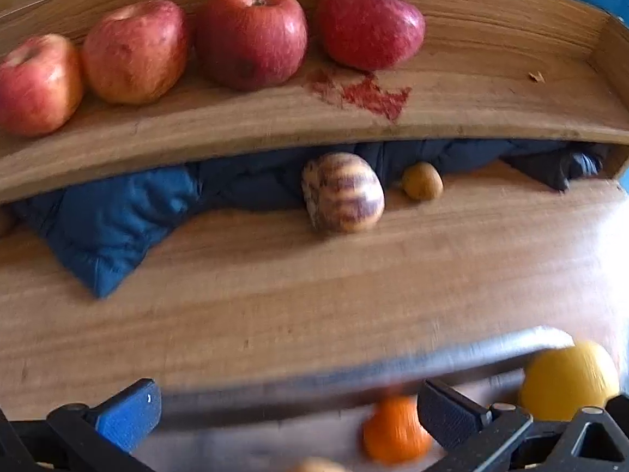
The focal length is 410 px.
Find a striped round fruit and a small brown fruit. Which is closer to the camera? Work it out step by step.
Striped round fruit: pixel (343, 191), depth ≈ 21.8 cm
Small brown fruit: pixel (422, 181), depth ≈ 25.5 cm
Comparison: 21.8 < 25.5
Closer: striped round fruit
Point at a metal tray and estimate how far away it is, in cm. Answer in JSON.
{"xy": [340, 379], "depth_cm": 19.9}
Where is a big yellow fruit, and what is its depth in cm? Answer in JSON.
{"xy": [568, 380], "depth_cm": 16.5}
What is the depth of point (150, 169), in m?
0.21
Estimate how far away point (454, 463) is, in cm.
7.0
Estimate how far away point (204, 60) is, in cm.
20.3
